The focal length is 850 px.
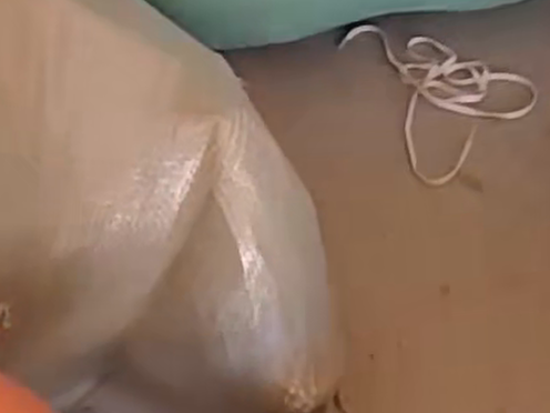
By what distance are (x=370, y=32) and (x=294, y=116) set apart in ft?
0.60

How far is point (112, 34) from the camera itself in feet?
1.84

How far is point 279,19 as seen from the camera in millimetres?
1019

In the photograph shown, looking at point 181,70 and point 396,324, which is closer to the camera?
point 181,70

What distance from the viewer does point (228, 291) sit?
58.3 centimetres

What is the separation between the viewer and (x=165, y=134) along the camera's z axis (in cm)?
56.8

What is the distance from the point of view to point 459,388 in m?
0.78

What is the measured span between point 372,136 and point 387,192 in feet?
0.29

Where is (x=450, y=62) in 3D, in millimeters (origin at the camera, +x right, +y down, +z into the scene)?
(216, -176, 1044)

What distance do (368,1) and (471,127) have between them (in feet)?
0.65

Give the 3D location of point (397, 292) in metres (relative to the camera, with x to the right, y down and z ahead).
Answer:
(0.121, 0.085, 0.836)

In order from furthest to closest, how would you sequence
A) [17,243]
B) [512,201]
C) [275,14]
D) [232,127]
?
[275,14]
[512,201]
[232,127]
[17,243]

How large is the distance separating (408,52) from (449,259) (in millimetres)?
324

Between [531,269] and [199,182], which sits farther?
[531,269]

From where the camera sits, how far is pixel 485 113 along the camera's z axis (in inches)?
38.93

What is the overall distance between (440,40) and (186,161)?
582 millimetres

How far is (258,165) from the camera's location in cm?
58.9

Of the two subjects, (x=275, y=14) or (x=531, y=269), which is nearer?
(x=531, y=269)

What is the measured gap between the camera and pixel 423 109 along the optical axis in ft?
3.29

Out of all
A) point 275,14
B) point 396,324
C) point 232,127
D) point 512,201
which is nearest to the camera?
point 232,127

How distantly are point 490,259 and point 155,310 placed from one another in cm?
41.4

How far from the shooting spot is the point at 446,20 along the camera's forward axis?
1085mm

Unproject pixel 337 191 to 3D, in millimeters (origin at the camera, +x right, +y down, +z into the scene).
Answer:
(68, -16, 918)
